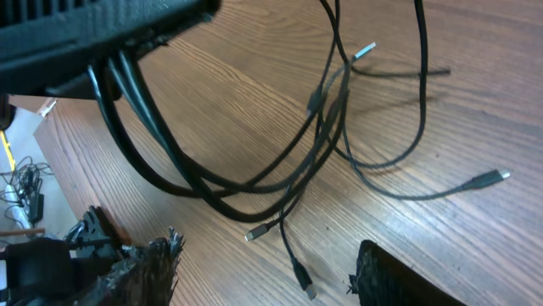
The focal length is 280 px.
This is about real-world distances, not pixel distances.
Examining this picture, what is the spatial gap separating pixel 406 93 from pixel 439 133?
0.216ft

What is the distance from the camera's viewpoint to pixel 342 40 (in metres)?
0.414

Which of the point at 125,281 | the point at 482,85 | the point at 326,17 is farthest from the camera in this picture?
the point at 326,17

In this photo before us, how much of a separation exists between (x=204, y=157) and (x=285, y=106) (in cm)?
16.0

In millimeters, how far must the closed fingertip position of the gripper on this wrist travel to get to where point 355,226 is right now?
261

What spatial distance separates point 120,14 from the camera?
74mm

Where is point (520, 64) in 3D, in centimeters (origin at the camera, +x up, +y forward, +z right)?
(9.7, 30.5, 28.1)

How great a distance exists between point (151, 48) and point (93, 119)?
26.45 inches

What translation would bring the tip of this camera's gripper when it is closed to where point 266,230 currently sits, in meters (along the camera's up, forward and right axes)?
(-0.072, 0.276, -0.003)

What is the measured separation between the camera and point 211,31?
552 mm

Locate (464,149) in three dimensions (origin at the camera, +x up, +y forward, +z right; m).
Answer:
(0.003, 0.304, 0.217)

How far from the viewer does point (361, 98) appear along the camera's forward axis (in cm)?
37.4

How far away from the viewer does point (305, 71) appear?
42.5cm

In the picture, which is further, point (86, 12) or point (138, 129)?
point (138, 129)

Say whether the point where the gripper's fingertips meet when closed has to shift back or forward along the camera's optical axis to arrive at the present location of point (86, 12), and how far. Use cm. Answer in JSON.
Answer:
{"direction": "back", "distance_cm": 2.1}

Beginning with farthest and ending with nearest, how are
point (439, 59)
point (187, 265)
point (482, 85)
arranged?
point (187, 265)
point (439, 59)
point (482, 85)

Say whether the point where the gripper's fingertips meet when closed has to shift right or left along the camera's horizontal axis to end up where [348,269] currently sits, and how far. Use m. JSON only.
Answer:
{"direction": "right", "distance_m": 0.092}

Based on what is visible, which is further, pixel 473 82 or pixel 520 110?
pixel 473 82

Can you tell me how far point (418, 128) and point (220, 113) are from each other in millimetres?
304

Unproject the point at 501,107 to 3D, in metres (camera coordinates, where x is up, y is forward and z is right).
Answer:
(0.048, 0.300, 0.256)

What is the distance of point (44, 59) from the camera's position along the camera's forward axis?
0.078 metres

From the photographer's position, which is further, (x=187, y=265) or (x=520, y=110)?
(x=187, y=265)

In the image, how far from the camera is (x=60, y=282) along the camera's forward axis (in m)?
0.329

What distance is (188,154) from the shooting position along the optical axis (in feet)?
1.569

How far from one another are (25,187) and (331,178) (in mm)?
2826

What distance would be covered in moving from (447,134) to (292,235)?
0.727ft

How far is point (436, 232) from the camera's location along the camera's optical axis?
29.2 centimetres
